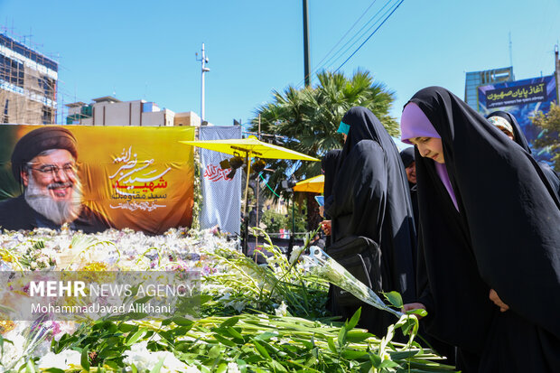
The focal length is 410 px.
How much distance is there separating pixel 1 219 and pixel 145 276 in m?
7.79

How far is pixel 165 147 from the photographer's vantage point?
7473mm

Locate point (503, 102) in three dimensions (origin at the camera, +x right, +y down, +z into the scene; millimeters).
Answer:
(18712, -7031, 34219)

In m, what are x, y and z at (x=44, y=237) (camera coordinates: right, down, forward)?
(-1.16, 0.25, 2.02)

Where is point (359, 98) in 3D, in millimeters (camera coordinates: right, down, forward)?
(1760, -1951, 9102)

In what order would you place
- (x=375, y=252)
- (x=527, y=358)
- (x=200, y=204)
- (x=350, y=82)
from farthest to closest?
(x=350, y=82) → (x=200, y=204) → (x=375, y=252) → (x=527, y=358)

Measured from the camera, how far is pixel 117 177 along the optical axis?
752 cm

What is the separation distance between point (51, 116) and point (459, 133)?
98.2ft

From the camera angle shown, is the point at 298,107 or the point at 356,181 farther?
the point at 298,107

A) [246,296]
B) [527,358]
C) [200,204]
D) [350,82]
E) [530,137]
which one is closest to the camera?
[527,358]

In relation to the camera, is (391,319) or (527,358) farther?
(391,319)

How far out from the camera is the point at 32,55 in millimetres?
31031

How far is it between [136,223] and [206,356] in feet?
23.3

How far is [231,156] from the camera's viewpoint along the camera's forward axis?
762 centimetres

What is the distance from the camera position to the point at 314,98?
30.3ft

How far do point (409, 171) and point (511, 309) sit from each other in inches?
78.7

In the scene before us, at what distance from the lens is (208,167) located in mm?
7480

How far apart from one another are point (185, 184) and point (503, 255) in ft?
22.5

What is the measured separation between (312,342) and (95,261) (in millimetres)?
785

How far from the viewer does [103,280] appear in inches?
43.3

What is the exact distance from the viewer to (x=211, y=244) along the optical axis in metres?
2.53

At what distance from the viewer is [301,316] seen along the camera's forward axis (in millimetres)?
1312

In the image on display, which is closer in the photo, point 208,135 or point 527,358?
point 527,358
